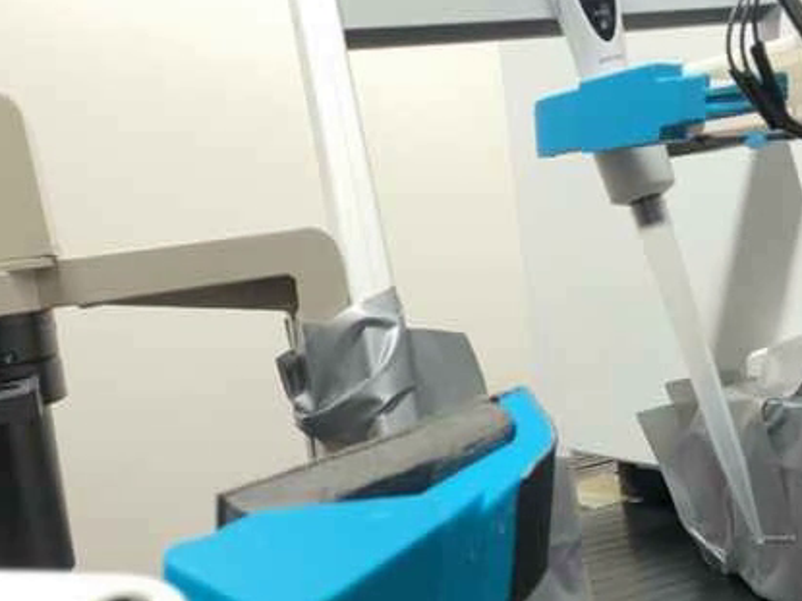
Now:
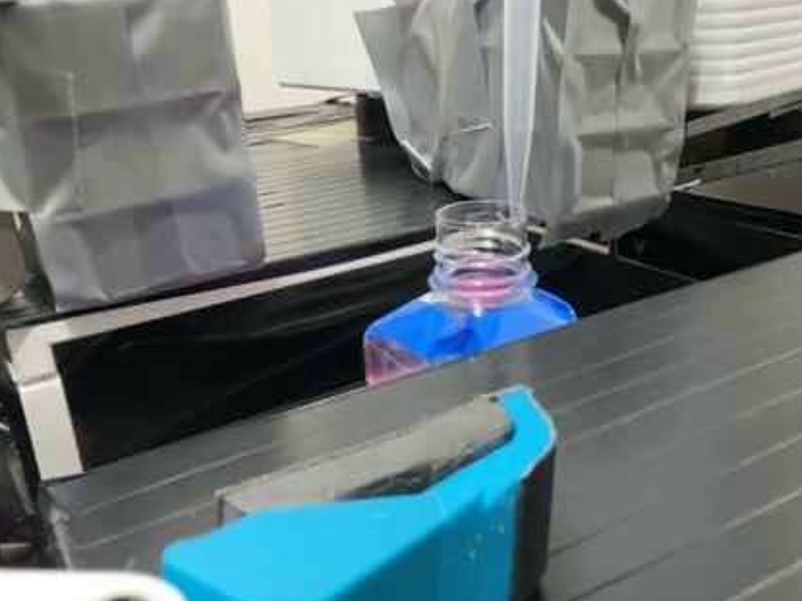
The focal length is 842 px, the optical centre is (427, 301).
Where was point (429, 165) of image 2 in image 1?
[723, 557]
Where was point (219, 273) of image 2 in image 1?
out of view
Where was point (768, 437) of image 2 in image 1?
out of view
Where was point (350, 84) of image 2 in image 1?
[621, 456]
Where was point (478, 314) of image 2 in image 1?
out of view
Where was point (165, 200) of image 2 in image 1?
out of view
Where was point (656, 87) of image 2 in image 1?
out of view
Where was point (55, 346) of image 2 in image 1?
out of view
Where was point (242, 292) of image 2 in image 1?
out of view
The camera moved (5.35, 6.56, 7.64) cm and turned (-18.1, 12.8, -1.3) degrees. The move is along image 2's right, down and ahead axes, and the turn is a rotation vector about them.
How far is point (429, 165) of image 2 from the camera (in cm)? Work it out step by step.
Same point in image 1: (723, 557)
Lens distortion: small
Corrected for the turn = (723, 557) rotated by (18.1, -12.8, 1.3) degrees = (512, 281)
Parallax in y = 281 - 165 = 116 px
Pixels from centre = 281 - 301 = -20 px
Depth = (focal length * move down - pixels from centre * move ahead) / parallax = (842 * 6.56 - (-20) * 7.64) / 116 = (5523.52 - (-152.8)) / 116 = 5676.32 / 116 = 48.9 cm
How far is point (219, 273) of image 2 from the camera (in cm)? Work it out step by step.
Same point in image 1: out of view, so can't triangulate
Depth by eye: about 34.5 cm
